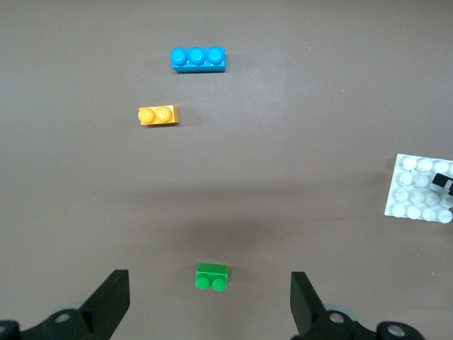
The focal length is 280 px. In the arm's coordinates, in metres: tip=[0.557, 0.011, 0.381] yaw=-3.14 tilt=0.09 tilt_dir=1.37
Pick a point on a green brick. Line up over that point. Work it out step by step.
Green brick: at (211, 275)
Where the gripper would land: (227, 170)
Offset right in the picture ≈ -0.033 m
Offset up in the picture ≈ -0.204 m
Picture right, in the arm's axes = (cos(yaw), sin(yaw)) = (cos(-3.14), sin(-3.14)) = (-1.000, -0.002)
Picture up, in the arm's axes = (-sin(yaw), cos(yaw)) = (0.002, -1.000)
Move = offset right · picture right + offset up · picture up = -0.033 · (-1.000, -0.002) + (-0.204) · (0.002, -1.000) = (0.033, 0.204) m
Target = tip + move = (0.557, 0.011) + (0.033, 0.204) = (0.590, 0.215) m
Distance to move = √(0.033² + 0.204²) = 0.207 m
Lined up already (within 0.02 m)? 0.207 ≥ 0.02, so no
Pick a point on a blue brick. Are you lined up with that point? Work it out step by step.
Blue brick: at (197, 59)
Where the gripper would land: (227, 170)
Offset right in the picture ≈ -0.047 m
Offset up in the picture ≈ 0.200 m
Picture right, in the arm's axes = (cos(yaw), sin(yaw)) = (cos(-3.14), sin(-3.14)) = (-1.000, -0.002)
Picture up, in the arm's axes = (-sin(yaw), cos(yaw)) = (0.002, -1.000)
Move = offset right · picture right + offset up · picture up = -0.047 · (-1.000, -0.002) + 0.200 · (0.002, -1.000) = (0.047, -0.200) m
Target = tip + move = (0.557, 0.011) + (0.047, -0.200) = (0.604, -0.189) m
Distance to move = √(0.047² + (-0.200)²) = 0.205 m
Lined up (within 0.02 m)? 0.205 ≥ 0.02, so no
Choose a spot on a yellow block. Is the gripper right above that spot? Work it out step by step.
Yellow block: at (153, 115)
Where the gripper would land: (227, 170)
Offset right in the picture ≈ -0.132 m
Offset up in the picture ≈ 0.109 m
Picture right, in the arm's axes = (cos(yaw), sin(yaw)) = (cos(-3.14), sin(-3.14)) = (-1.000, -0.002)
Picture up, in the arm's axes = (-sin(yaw), cos(yaw)) = (0.002, -1.000)
Move = offset right · picture right + offset up · picture up = -0.132 · (-1.000, -0.002) + 0.109 · (0.002, -1.000) = (0.132, -0.109) m
Target = tip + move = (0.557, 0.011) + (0.132, -0.109) = (0.689, -0.098) m
Distance to move = √(0.132² + (-0.109)²) = 0.171 m
Lined up (within 0.02 m)? 0.171 ≥ 0.02, so no
